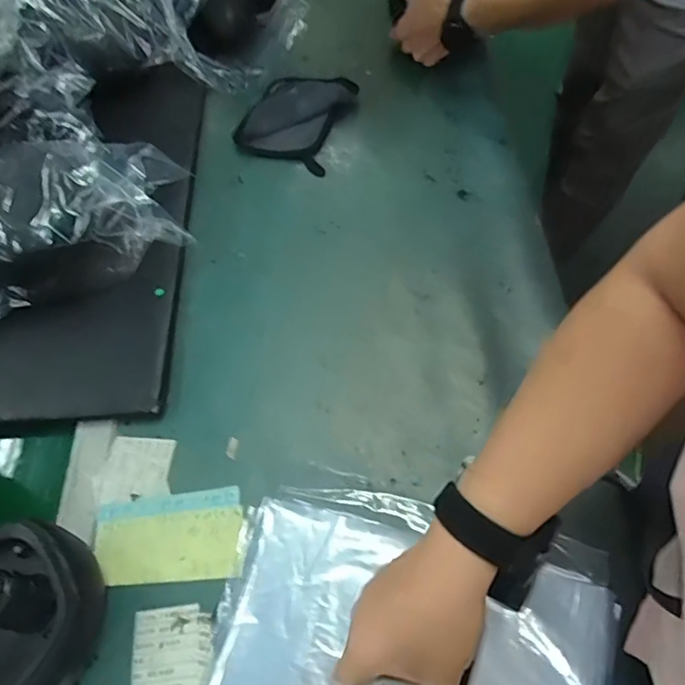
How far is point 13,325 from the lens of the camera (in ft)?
2.083

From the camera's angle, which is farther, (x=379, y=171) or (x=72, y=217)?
(x=379, y=171)

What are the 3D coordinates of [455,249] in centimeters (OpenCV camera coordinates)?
(13.6, -11.2, 66.6)

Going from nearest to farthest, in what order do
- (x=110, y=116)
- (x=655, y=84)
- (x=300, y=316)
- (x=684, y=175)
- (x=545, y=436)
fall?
(x=545, y=436), (x=300, y=316), (x=110, y=116), (x=655, y=84), (x=684, y=175)

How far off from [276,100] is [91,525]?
60.2cm

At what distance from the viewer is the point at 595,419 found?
0.322 m

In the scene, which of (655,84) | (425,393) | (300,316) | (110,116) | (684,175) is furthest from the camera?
(684,175)

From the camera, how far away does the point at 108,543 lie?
51.9 centimetres

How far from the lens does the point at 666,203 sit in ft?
3.783

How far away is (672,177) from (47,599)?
121.8 centimetres

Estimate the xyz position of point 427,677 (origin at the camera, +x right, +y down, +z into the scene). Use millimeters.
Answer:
(49, 193, 319)

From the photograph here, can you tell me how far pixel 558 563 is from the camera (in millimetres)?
475

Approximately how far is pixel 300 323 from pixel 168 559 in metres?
0.277

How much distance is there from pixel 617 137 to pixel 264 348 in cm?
83.3

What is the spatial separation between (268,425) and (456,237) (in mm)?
322

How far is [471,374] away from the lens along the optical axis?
579 millimetres

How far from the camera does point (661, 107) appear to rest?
0.927 m

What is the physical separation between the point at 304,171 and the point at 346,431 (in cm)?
38.2

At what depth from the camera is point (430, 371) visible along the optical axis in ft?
1.925

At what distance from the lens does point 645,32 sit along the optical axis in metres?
0.868

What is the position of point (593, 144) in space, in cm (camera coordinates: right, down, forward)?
(48.9, -38.5, 107.3)

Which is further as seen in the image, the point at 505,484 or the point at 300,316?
the point at 300,316

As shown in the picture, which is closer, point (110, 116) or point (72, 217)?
point (72, 217)
